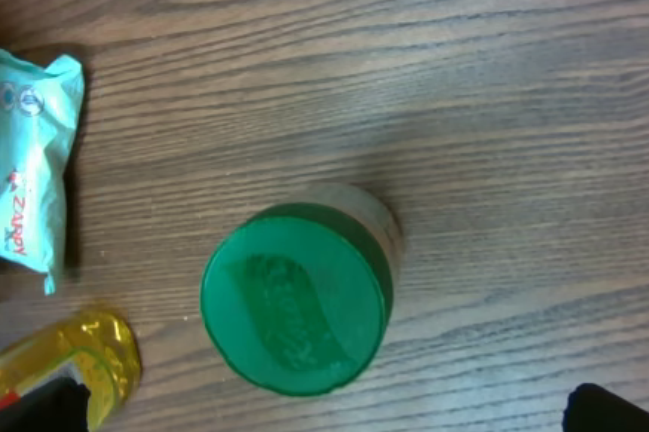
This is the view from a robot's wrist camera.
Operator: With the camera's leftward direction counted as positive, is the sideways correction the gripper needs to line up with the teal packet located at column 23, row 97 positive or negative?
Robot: Positive.
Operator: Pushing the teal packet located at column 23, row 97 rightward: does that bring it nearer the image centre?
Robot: Yes.
